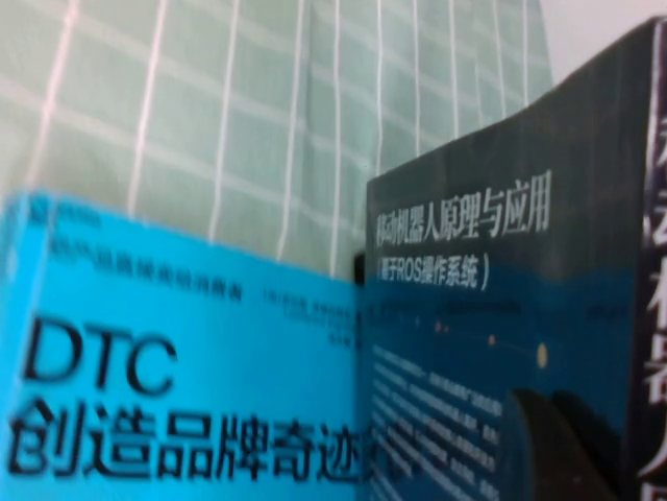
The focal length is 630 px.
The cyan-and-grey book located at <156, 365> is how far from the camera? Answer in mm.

222

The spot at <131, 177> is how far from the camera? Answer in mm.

260

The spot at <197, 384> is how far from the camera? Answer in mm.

231

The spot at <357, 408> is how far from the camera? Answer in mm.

278

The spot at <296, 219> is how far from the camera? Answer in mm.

315

